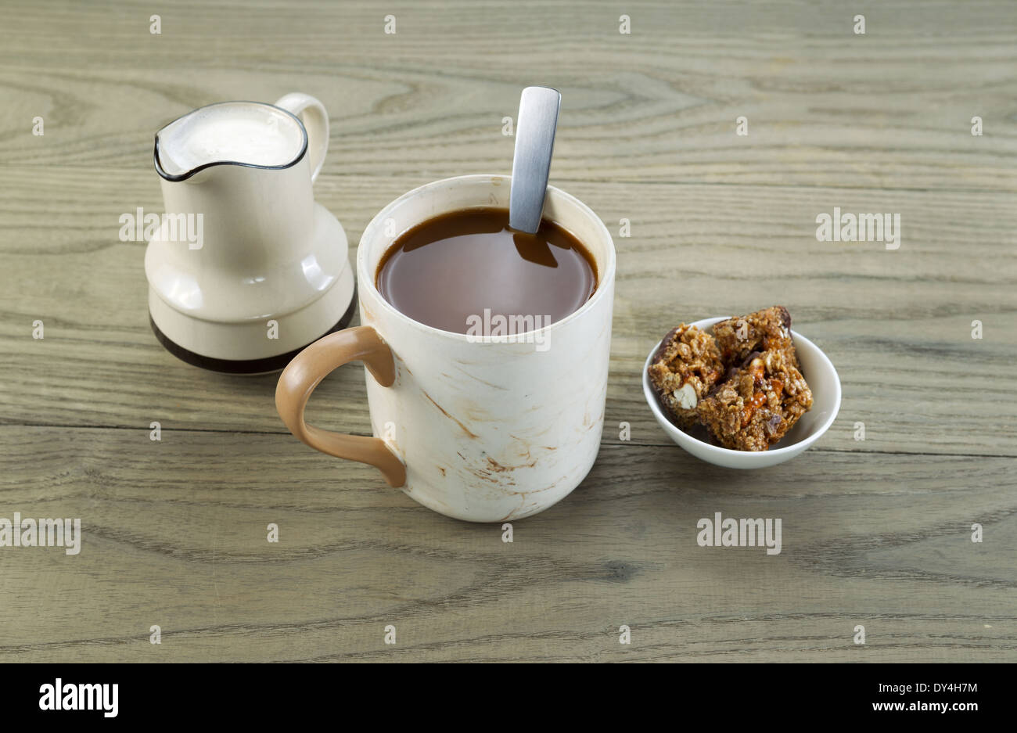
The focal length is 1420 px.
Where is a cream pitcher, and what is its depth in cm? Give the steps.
Pixel: (246, 237)
Edges: (242, 373), (248, 102)
Span in pixels = sqrt((248 - 242)**2 + (373 - 102)**2) = 271 px
Physical span ~ 10.4 cm
Depth = focal length * physical span / span in pixels = 1420 * 10.4 / 271 = 54.5 cm
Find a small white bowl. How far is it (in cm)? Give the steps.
Pixel: (795, 434)
Edges: (665, 430), (838, 397)
Span in pixels = sqrt((838 - 665)**2 + (430 - 397)**2) = 176 px
Physical span ~ 6.6 cm
Depth = focal length * physical span / span in pixels = 1420 * 6.6 / 176 = 53.2 cm
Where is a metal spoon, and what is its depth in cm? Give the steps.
Pixel: (532, 156)
Edges: (522, 231), (542, 87)
Span in pixels = sqrt((542 - 522)**2 + (231 - 87)**2) = 145 px
Physical span ~ 5.2 cm
Depth = focal length * physical span / span in pixels = 1420 * 5.2 / 145 = 50.9 cm
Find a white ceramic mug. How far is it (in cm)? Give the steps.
Pixel: (468, 382)
Edges: (419, 501), (550, 187)
Span in pixels = sqrt((550 - 419)**2 + (501 - 187)**2) = 340 px
Physical span ~ 11.7 cm
Depth = focal length * physical span / span in pixels = 1420 * 11.7 / 340 = 48.9 cm
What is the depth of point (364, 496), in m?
0.543
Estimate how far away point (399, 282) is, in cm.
50.0
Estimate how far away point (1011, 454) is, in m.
0.555
